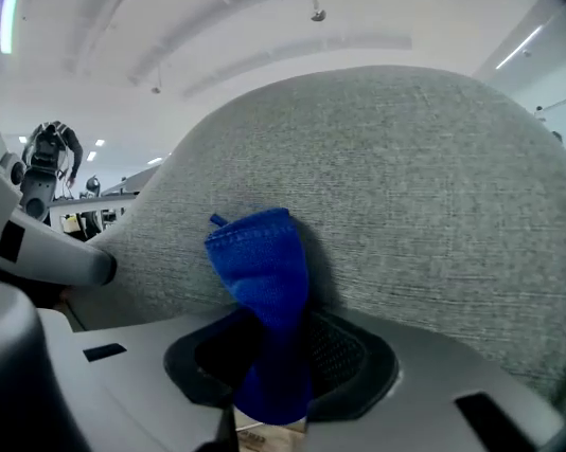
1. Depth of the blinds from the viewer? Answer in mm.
I can't tell, because I don't see any blinds.
2. Can you tell how far pixel (x=224, y=145) is from the camera? Answer in mm.
106 mm
3. Give a pixel on a blue cloth, and its distance along the optical axis in mm.
(x=261, y=267), 97 mm
